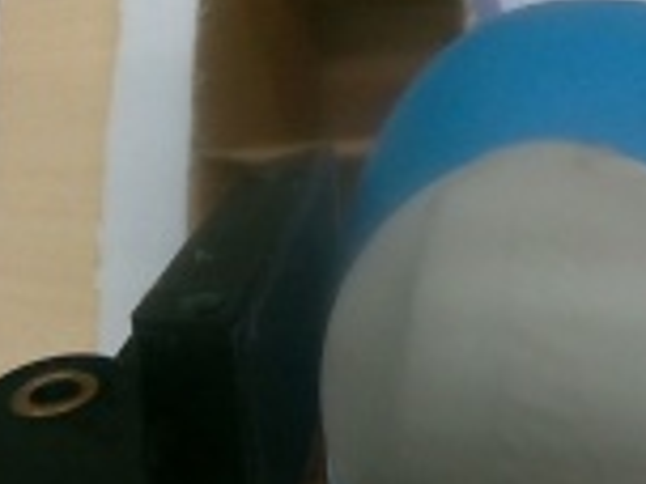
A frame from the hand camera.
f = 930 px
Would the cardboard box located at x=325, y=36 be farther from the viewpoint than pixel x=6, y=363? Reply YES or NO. NO
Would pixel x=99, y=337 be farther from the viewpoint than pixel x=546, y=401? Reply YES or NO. YES
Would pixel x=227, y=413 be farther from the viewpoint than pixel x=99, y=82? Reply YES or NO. NO
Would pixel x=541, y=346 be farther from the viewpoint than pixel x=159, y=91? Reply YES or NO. NO
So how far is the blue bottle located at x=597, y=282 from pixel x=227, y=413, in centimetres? ~3.0 centimeters
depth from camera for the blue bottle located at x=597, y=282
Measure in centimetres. ~6.7 centimeters
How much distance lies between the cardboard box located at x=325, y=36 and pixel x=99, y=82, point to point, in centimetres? ~14.7 centimeters
